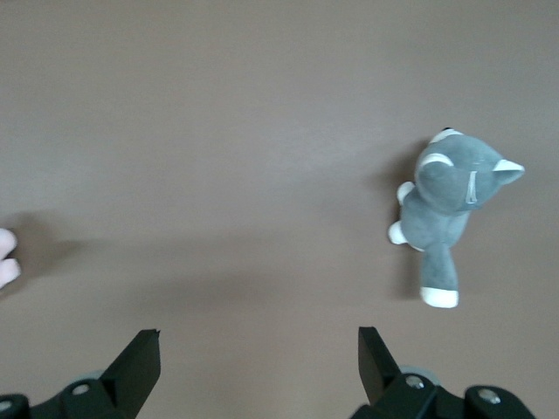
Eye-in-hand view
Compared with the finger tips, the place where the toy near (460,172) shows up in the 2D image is higher.
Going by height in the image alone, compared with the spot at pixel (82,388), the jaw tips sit higher.
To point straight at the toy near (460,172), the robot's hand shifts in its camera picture up.
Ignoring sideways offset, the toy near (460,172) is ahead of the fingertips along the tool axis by 303 mm.
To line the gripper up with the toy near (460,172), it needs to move 258 mm right.
